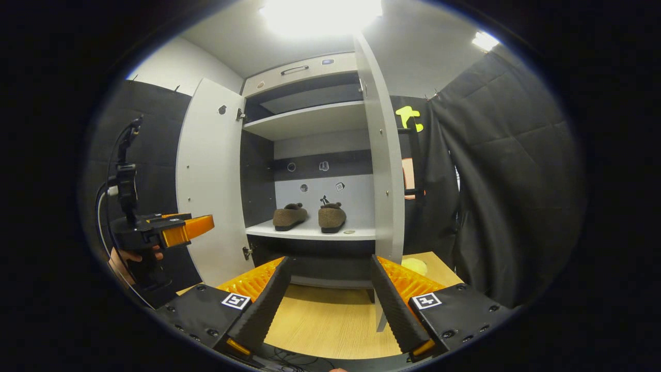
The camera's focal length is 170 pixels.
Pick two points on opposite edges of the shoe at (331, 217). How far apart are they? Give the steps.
True size: about 8.4 cm
Edges: (319, 219), (345, 216)
Size in pixels = sqrt((345 - 319)^2 + (219 - 216)^2) = 26 px
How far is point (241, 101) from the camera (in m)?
0.538
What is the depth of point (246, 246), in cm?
49.5
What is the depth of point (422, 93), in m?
1.067
